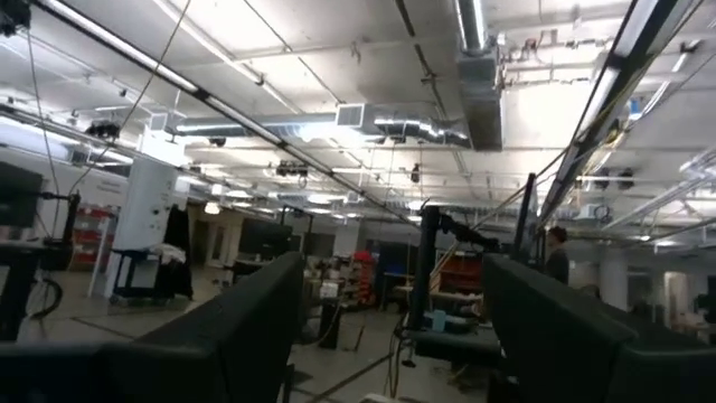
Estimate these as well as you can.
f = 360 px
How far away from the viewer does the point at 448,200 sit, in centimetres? 484.4 cm
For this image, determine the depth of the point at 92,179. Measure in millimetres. 4276 mm
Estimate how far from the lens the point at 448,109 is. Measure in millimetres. 3337 mm
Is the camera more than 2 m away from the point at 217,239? yep
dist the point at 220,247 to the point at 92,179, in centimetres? 172.0 cm
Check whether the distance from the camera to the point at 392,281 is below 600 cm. yep
